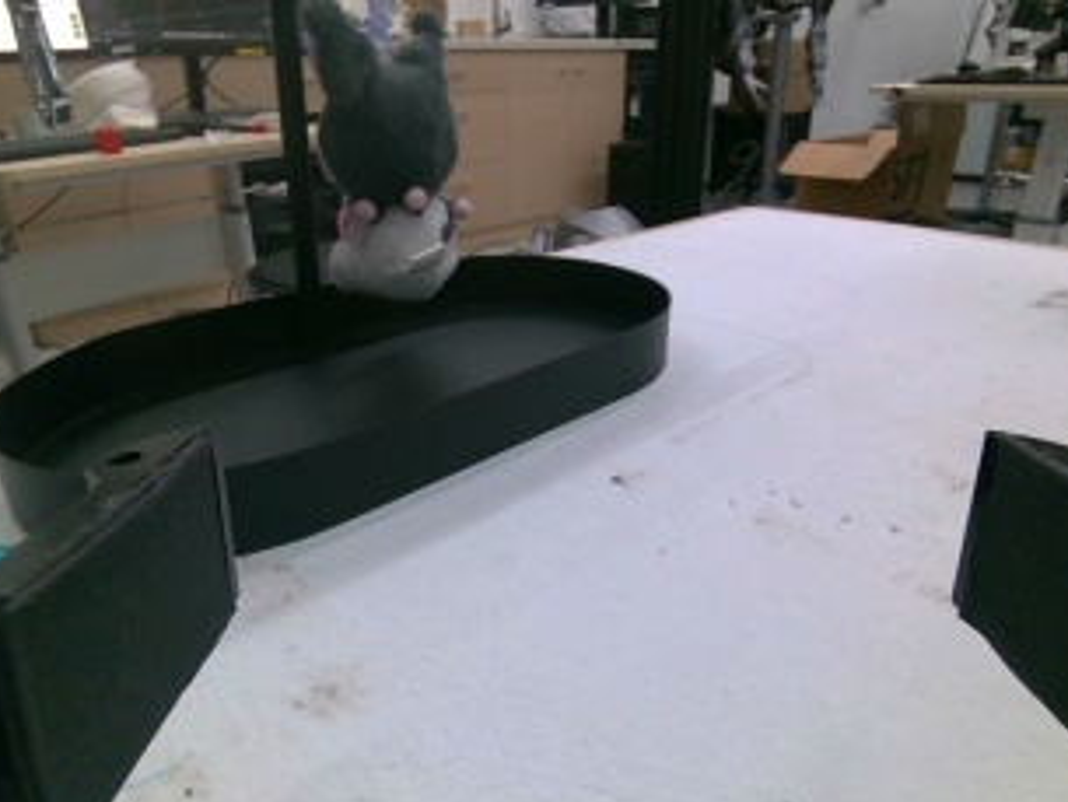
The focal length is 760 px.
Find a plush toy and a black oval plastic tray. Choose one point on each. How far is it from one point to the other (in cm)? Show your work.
Plush toy: pixel (386, 127), depth ≈ 31.3 cm
Black oval plastic tray: pixel (355, 393), depth ≈ 33.9 cm
Gap in the image plane ≈ 11.1 cm
Depth gap = 33.9 - 31.3 = 2.6 cm
Total distance = √(gap in the image plane² + depth gap²) = √(11.1² + 2.6²) = 11.4 cm
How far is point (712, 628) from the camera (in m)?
0.198
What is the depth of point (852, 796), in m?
0.152
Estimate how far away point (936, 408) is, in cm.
31.6
